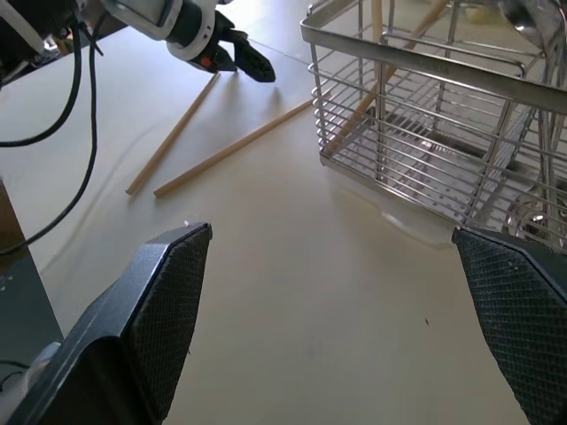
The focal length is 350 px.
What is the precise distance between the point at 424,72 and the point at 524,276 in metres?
0.152

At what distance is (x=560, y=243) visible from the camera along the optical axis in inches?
8.68

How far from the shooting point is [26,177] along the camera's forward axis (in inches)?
17.05

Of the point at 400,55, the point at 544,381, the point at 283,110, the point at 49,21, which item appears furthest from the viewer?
the point at 283,110

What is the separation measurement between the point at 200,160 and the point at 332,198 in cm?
16.3

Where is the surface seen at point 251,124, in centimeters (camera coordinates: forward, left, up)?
(42.5, 3.4, 10.7)

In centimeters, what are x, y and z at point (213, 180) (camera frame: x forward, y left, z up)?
(37.1, 7.0, 3.4)

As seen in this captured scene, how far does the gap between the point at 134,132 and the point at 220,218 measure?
211 mm

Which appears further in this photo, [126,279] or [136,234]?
[136,234]

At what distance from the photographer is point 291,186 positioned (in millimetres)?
345

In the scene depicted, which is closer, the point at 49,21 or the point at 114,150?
the point at 49,21

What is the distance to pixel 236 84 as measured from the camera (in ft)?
1.610

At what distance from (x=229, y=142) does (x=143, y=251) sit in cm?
34.6

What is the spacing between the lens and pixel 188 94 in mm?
493

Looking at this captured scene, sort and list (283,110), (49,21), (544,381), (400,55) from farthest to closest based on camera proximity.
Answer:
(283,110)
(49,21)
(400,55)
(544,381)

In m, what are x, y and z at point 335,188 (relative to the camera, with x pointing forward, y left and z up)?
(0.332, -0.053, 0.023)

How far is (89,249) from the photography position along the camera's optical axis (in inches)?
13.42

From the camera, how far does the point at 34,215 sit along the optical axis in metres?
0.386

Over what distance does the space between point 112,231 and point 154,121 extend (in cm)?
18.0

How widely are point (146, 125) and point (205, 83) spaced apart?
0.109 m

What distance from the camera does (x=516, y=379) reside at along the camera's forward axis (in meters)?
0.072

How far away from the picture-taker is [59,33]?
11.45 inches
